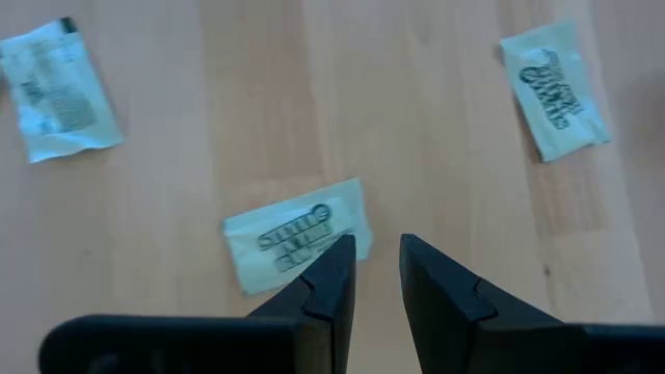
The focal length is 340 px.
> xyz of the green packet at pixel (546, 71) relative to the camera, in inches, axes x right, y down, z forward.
(3.9, -2.2, 6.2)
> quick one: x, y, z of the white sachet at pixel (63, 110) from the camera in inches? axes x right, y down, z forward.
(-4.6, -1.4, 5.7)
